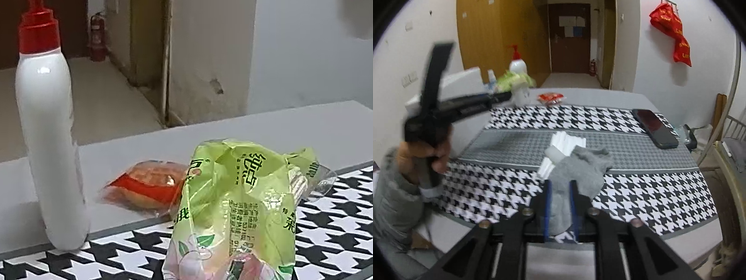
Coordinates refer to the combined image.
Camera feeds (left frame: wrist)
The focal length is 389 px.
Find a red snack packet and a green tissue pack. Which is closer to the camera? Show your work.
Red snack packet: pixel (144, 183), depth: about 33.0 cm
Green tissue pack: pixel (237, 230), depth: about 11.1 cm
Compare the depths: 11.1 < 33.0
Closer: green tissue pack
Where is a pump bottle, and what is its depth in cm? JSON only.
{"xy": [48, 135], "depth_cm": 23.1}
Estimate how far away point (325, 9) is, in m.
1.370
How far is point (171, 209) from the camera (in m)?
0.315
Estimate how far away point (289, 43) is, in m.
1.377
